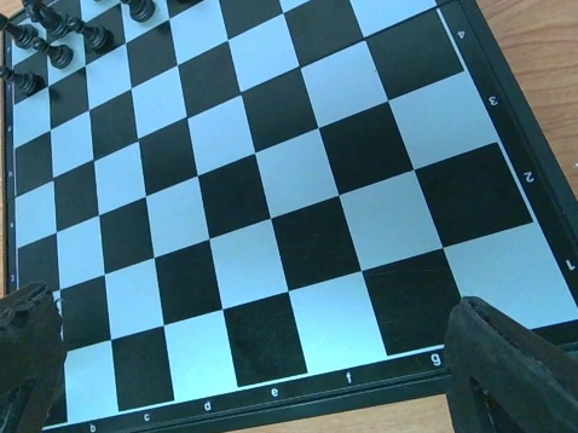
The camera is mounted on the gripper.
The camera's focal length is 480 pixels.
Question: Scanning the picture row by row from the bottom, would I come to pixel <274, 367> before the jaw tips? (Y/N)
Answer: Y

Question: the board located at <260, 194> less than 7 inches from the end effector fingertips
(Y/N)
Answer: Y

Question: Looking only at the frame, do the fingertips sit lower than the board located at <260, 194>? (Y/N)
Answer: Y

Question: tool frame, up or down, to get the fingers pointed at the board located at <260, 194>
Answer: down

